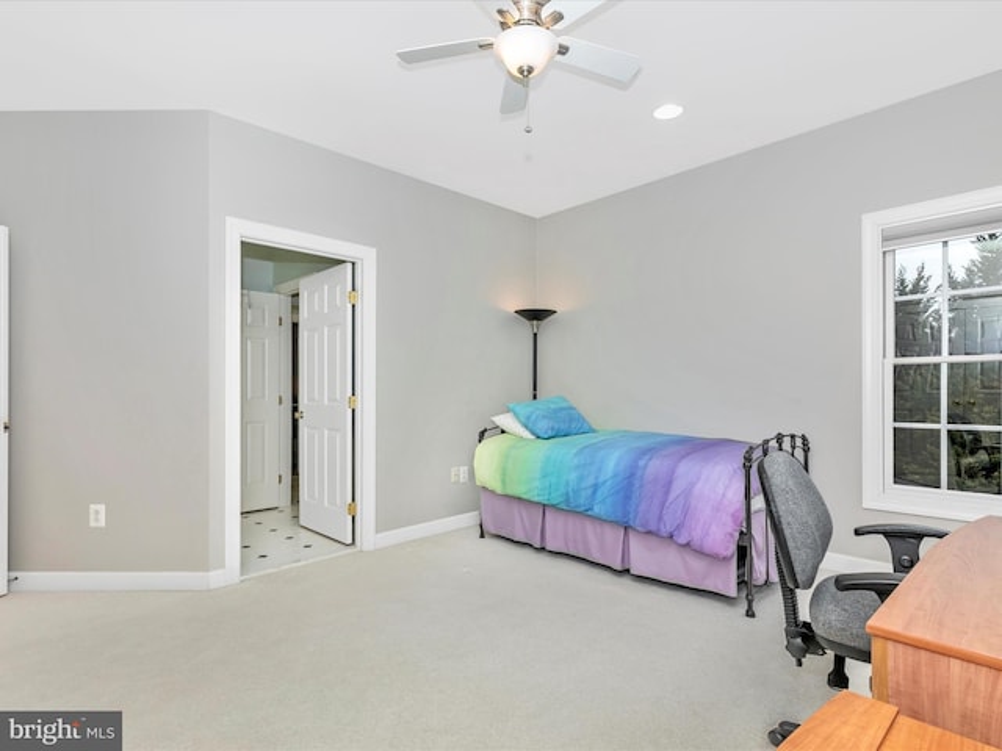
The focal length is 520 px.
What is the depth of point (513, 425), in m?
4.096
